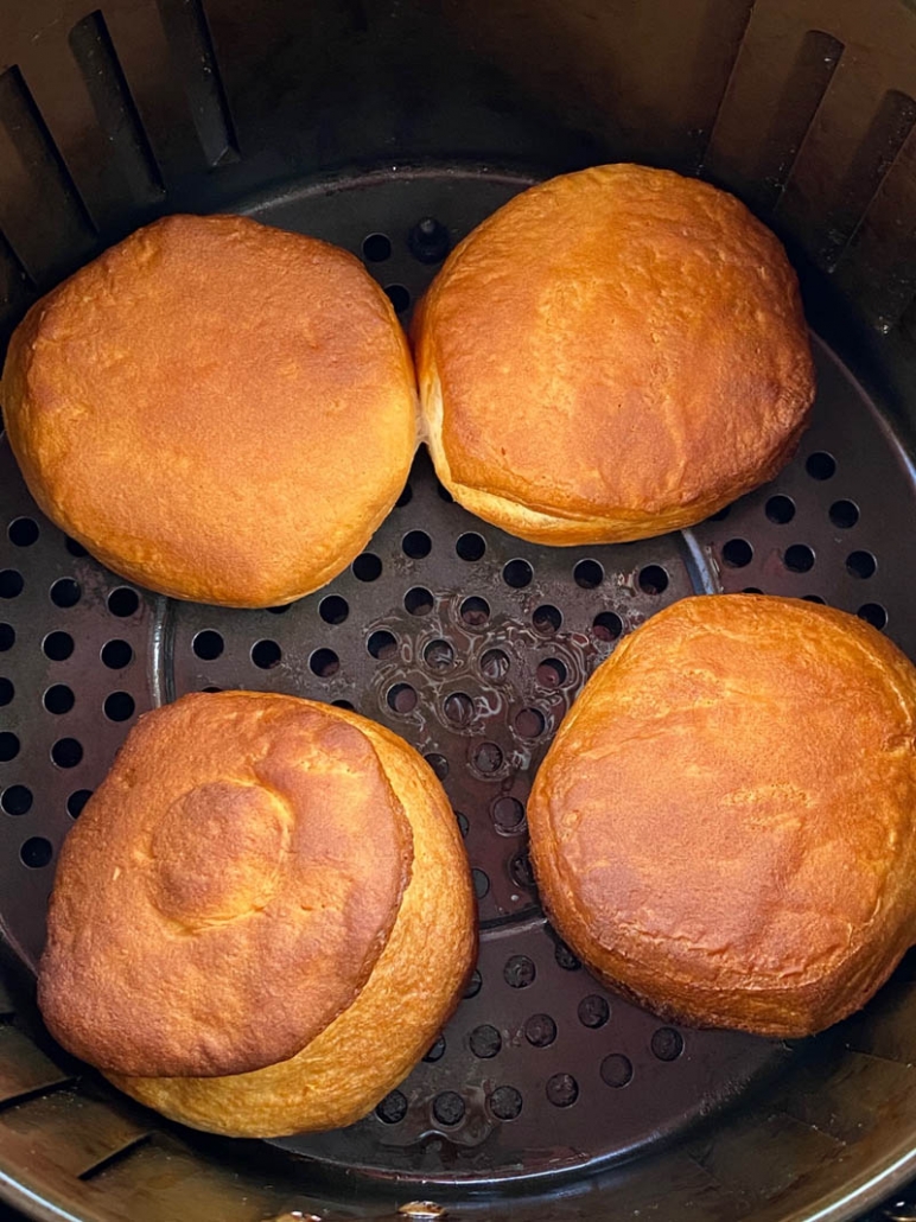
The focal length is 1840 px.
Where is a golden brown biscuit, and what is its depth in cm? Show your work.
Position in the image: (259, 915)
Edges: (167, 1113), (350, 714)
Apparent size = √((350 - 167)² + (1113 - 714)²) = 439 px
Real size ≈ 8.1 cm
Depth = focal length × real size / apparent size = 1840 × 8.1 / 439 = 33.9 cm
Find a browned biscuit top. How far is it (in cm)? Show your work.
Position in the image: (615, 349)
Edges: (420, 370), (805, 330)
Apparent size = √((805 - 420)² + (370 - 330)²) = 387 px
Real size ≈ 7.7 cm
Depth = focal length × real size / apparent size = 1840 × 7.7 / 387 = 36.6 cm
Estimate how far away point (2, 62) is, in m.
0.35
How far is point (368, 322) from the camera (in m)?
0.37
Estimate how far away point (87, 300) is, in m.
0.37
